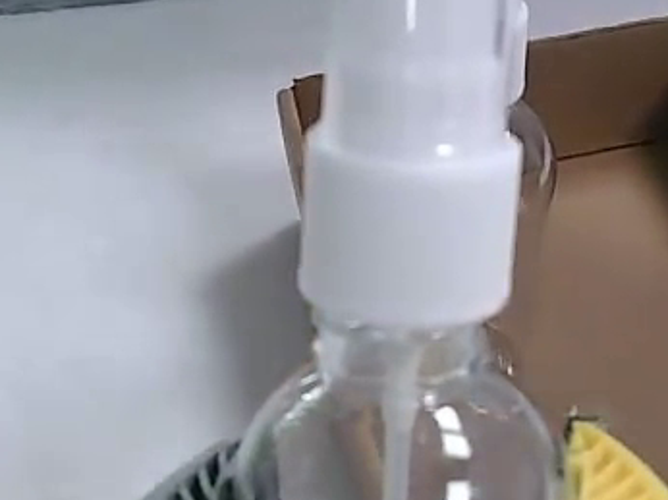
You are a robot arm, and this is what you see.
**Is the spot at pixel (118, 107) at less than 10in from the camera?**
Nope.

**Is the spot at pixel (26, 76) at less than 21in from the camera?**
Yep.

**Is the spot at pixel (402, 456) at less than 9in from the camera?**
Yep.

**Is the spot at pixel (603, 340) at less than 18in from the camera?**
Yep.

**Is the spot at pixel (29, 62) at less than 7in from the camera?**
Nope.

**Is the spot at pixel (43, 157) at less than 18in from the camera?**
Yep.

